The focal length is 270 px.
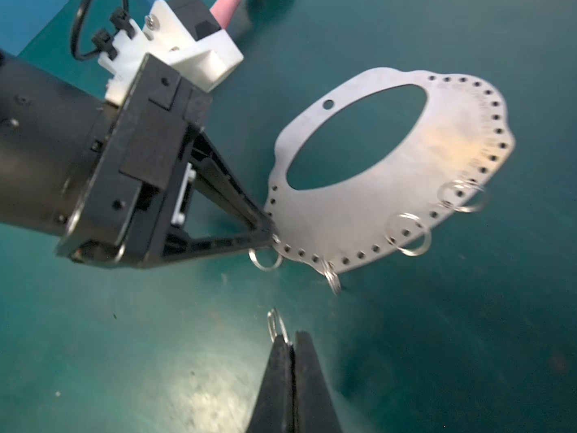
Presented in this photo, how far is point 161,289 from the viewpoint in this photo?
0.197 metres

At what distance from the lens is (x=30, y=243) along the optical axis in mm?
248

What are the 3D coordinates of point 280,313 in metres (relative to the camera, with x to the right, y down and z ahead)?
(-0.005, 0.053, 0.170)

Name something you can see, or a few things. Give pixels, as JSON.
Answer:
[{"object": "keyring", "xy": [426, 244]}, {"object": "small wire ring", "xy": [274, 323]}]

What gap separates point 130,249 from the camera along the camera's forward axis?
4.18 inches

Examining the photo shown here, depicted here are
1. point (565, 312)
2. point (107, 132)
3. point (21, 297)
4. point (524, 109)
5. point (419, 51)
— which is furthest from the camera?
point (21, 297)

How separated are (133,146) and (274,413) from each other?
93 mm

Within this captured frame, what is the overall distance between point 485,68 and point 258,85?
17.2 centimetres

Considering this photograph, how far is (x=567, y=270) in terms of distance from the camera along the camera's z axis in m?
0.138

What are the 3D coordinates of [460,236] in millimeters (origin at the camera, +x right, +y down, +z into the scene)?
(97, 9, 155)

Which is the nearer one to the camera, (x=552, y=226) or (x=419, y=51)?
(x=552, y=226)

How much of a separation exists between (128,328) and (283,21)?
0.906 ft

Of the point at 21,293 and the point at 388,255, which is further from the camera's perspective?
the point at 21,293

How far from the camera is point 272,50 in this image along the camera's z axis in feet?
0.795

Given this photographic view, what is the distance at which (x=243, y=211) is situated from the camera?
0.154 m

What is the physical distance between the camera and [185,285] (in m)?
0.193

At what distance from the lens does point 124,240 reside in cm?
10.4

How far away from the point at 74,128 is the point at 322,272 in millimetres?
137
